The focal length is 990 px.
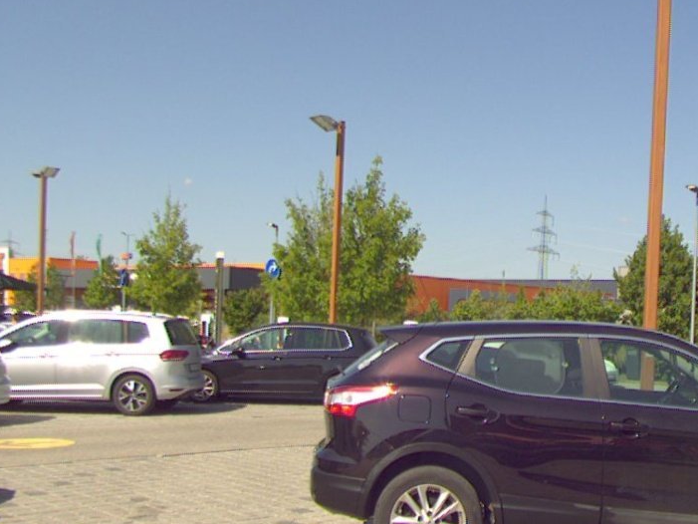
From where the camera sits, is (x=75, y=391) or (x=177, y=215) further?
(x=177, y=215)

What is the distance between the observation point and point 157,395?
54.6ft

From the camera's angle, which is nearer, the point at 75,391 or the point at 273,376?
the point at 75,391

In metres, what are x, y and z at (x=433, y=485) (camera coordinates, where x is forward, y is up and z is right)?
(5.98, -1.32, 0.52)

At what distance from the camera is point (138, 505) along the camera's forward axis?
8230mm

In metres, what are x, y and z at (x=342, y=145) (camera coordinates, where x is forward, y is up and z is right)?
(22.92, 2.51, -0.11)

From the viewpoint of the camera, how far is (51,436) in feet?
42.7

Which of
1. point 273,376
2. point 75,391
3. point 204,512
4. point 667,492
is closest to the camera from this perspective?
point 667,492

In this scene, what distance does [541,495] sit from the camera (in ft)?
19.3

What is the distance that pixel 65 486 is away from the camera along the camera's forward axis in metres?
9.03

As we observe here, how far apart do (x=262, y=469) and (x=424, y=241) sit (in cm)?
1316

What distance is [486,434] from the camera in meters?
5.93

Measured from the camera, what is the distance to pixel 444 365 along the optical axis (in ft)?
19.9

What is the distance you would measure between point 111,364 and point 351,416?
37.0 ft

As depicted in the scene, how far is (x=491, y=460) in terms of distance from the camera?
19.4 feet

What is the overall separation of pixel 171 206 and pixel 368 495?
26.1m

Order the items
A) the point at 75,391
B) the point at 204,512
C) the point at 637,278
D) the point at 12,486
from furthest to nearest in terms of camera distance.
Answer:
the point at 637,278
the point at 75,391
the point at 12,486
the point at 204,512

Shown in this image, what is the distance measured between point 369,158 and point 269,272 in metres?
3.75

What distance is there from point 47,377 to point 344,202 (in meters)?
10.00

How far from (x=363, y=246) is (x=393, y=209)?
1077 millimetres

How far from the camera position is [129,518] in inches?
298

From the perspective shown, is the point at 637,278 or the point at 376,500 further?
the point at 637,278

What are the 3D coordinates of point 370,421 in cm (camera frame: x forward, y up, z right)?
(604, -94, 14)
